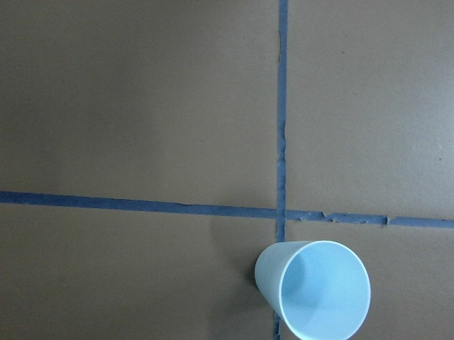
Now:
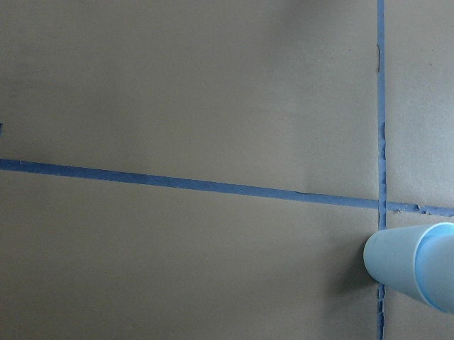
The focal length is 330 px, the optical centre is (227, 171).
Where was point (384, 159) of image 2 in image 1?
[283, 162]
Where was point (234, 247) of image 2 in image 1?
[98, 271]
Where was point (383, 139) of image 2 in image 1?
[283, 139]
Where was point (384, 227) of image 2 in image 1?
[282, 238]
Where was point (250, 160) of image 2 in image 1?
[120, 169]
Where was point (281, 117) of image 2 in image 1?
[160, 118]
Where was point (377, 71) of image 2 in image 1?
[278, 61]
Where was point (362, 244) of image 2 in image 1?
[256, 258]
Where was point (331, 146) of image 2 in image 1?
[220, 149]
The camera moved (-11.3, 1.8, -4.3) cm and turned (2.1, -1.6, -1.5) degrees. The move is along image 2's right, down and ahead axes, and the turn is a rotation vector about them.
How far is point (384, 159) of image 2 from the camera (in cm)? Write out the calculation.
Match in image 1: (283, 162)
Lens distortion: small
Corrected for the turn = (283, 162) rotated by (-2.1, 1.6, 1.5) degrees = (293, 176)
Shift in x = 293 - 384 = -91 px
Pixels from centre = 293 - 227 = 66 px
Depth = (focal length · move right - pixels from centre · move ahead) / shift = (330 · (-11.3) - 66 · (-4.3)) / (-91) = (-3729 - (-283.8)) / (-91) = -3445.2 / (-91) = 37.9 cm
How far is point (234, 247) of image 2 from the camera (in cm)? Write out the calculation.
Match in image 1: (98, 271)
Lens distortion: small
Corrected for the turn = (98, 271) rotated by (-2.1, 1.6, 1.5) degrees = (104, 280)
Shift in x = 104 - 234 = -130 px
Pixels from centre = 104 - 227 = -123 px
Depth = (focal length · move right - pixels from centre · move ahead) / shift = (330 · (-11.3) - (-123) · (-4.3)) / (-130) = (-3729 - 528.9) / (-130) = -4257.9 / (-130) = 32.8 cm
